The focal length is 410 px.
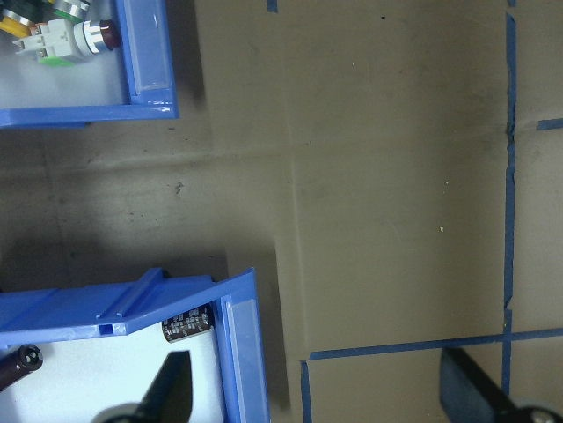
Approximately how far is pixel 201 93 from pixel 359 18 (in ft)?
0.581

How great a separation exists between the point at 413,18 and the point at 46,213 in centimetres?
43.4

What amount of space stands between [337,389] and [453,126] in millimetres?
326

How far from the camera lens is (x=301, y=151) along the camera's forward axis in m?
0.430

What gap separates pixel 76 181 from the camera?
1.413 ft

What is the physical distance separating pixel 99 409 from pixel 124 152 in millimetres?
280

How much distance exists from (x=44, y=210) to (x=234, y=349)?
0.831 ft

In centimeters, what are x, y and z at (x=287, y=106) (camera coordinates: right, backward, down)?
(0.2, -42.2, -10.8)

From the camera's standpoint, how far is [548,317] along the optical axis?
0.471 m

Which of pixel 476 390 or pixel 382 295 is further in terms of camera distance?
pixel 382 295

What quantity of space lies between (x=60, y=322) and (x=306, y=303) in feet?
0.806

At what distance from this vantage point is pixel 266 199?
17.27 inches

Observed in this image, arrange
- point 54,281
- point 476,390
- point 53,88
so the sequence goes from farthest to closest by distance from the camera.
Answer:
1. point 54,281
2. point 53,88
3. point 476,390

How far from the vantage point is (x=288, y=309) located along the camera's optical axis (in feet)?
1.515

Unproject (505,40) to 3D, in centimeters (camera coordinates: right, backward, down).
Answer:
(22.6, -41.5, -17.4)

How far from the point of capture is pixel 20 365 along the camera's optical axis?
41.0 centimetres

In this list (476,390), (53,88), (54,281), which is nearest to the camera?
(476,390)

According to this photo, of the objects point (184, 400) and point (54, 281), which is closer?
point (184, 400)

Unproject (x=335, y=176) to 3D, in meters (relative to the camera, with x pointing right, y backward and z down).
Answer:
(0.054, -0.436, -0.037)

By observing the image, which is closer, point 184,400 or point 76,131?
point 184,400

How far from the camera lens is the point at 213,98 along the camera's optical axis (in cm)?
41.8

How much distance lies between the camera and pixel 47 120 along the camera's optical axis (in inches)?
12.01

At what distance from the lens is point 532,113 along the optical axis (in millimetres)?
429
